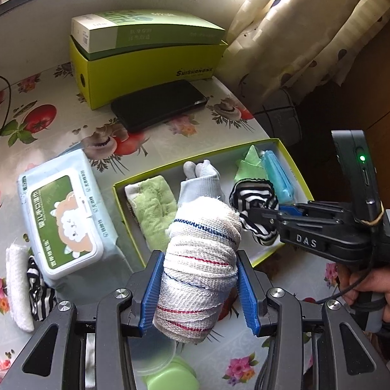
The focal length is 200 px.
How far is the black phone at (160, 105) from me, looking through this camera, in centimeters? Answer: roughly 30.3 cm
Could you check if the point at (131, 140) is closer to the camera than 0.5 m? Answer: yes
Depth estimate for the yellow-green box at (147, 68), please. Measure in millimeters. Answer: roughly 269 mm
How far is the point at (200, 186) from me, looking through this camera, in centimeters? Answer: roughly 21.3 cm
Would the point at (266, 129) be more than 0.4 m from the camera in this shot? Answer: yes
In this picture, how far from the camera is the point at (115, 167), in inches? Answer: roughly 9.9 in
